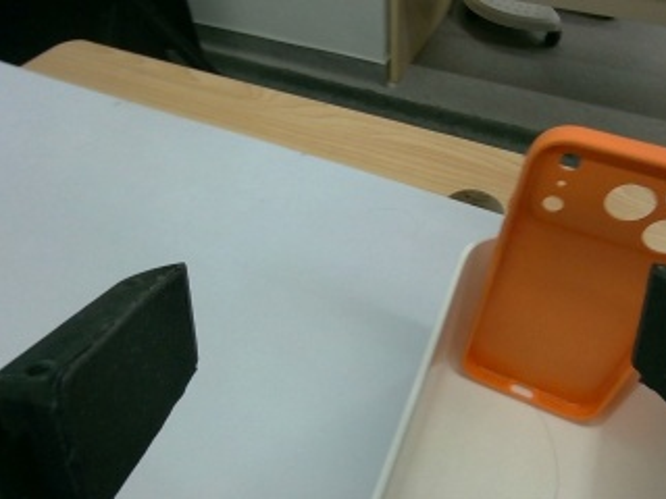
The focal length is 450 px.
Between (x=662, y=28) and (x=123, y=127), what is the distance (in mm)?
1982

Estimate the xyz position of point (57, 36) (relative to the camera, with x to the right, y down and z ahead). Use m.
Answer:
(-0.717, -0.560, 1.243)

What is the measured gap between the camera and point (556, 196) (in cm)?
16.6

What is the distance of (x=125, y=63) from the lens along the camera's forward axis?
547 mm

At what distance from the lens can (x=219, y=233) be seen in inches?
13.42

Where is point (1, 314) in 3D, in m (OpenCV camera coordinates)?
(-0.216, 0.043, 0.315)

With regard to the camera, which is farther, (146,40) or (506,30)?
(506,30)

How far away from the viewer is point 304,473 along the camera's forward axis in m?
0.233

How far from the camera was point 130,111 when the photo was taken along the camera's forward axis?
44.9 cm

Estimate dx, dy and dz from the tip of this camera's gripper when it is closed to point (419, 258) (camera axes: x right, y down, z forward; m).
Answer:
(0.042, 0.000, 0.198)

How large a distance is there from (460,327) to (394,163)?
0.207 meters

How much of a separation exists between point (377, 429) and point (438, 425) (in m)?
0.032

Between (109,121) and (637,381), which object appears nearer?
(637,381)

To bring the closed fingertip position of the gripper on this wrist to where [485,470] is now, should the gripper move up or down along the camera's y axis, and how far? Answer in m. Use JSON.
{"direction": "down", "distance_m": 0.105}

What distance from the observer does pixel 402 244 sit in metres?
0.318

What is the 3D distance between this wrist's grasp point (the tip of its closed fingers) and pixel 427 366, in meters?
0.067

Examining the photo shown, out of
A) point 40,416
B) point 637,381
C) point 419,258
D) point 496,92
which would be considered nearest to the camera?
point 40,416

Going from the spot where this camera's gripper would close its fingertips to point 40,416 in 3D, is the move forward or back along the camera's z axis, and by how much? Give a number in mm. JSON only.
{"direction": "back", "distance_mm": 56}

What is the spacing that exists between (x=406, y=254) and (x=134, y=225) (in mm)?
206

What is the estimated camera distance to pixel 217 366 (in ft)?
0.904

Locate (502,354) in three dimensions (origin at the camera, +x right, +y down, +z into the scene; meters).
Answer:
(0.090, 0.056, 0.232)

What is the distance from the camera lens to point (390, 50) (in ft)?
4.722

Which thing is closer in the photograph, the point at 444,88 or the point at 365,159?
the point at 365,159

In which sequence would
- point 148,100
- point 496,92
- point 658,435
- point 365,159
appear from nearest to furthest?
point 658,435 < point 365,159 < point 148,100 < point 496,92

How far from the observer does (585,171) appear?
15.5 cm

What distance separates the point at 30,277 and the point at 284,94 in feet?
0.937

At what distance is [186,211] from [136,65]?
0.283 m
